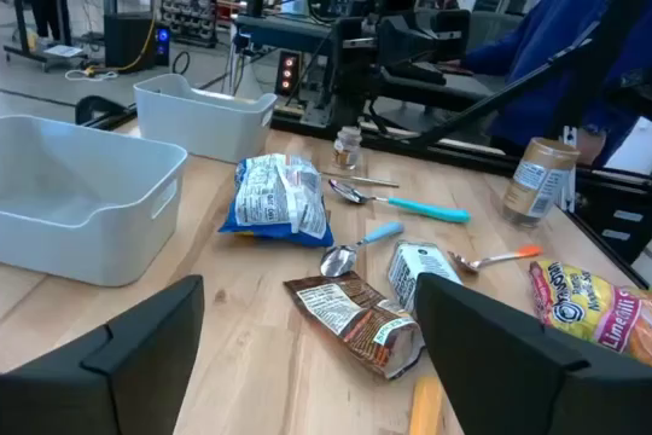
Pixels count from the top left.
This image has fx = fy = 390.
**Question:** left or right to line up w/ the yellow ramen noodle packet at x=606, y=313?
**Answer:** Right.

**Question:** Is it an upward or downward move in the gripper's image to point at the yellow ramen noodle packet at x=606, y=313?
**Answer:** Down.

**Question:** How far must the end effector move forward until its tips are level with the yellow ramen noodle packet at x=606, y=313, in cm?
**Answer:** 17.4 centimeters.

